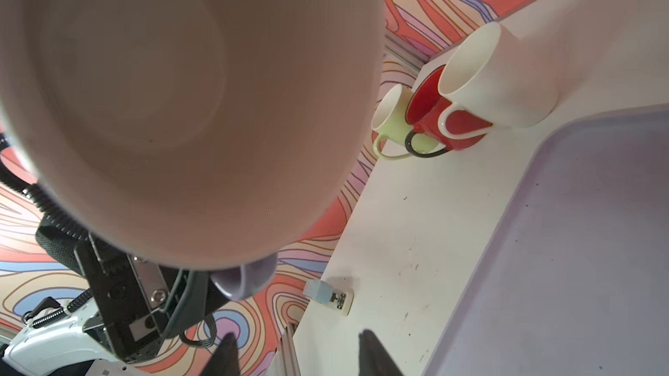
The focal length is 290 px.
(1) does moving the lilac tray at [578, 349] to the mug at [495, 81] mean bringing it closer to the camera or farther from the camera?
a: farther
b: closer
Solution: a
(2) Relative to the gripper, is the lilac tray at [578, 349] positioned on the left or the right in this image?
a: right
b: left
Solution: a
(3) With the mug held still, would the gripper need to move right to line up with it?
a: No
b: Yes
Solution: b
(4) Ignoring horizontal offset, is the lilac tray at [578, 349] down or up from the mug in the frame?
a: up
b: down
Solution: b
